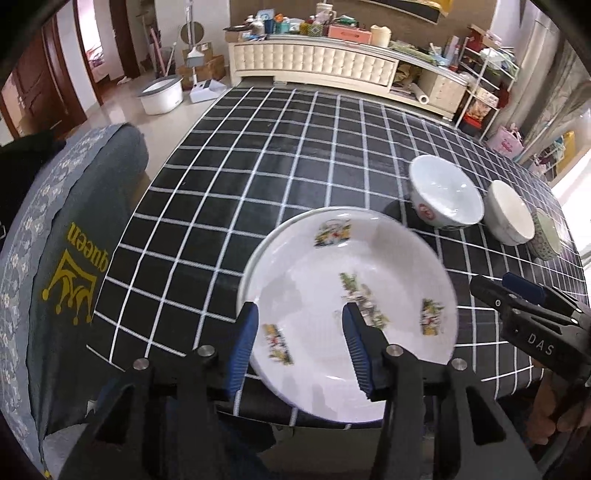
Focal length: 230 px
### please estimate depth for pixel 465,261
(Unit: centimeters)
The camera is separated from pixel 465,261 by 24.0 centimeters.

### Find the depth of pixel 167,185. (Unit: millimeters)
Measured from the camera, pixel 167,185 is 273 millimeters away.

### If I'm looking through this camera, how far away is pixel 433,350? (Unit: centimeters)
The z-distance from the camera to pixel 433,350 is 15.2 centimeters.

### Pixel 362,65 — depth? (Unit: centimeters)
Pixel 362,65 appears at a camera distance of 110.0 centimeters.

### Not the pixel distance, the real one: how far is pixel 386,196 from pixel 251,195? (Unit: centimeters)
The distance separating pixel 386,196 and pixel 251,195 is roughly 17.4 centimeters.

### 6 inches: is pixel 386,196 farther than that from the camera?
Yes

